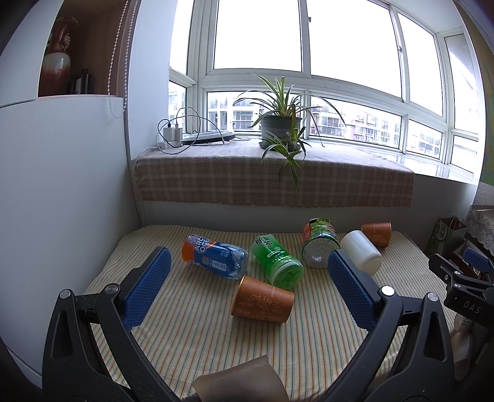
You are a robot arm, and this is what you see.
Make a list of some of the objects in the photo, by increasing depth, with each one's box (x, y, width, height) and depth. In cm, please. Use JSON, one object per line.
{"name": "brown paper cup", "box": [231, 275, 63, 48], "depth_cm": 24.0}
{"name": "green plastic bottle", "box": [251, 234, 53, 56], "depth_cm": 29.8}
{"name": "white plastic container", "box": [340, 230, 42, 46], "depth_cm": 31.2}
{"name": "brown paper cup", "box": [361, 222, 30, 25], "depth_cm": 40.2}
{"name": "potted spider plant", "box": [261, 104, 50, 84], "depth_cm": 46.5}
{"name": "potted spider plant", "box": [233, 75, 112, 77], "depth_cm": 57.8}
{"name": "white power adapter", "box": [163, 126, 19, 23], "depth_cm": 66.4}

